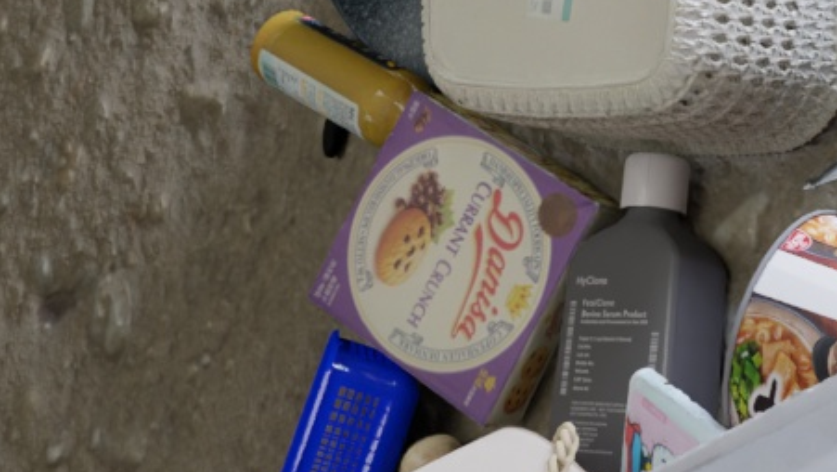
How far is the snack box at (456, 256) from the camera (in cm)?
99.7
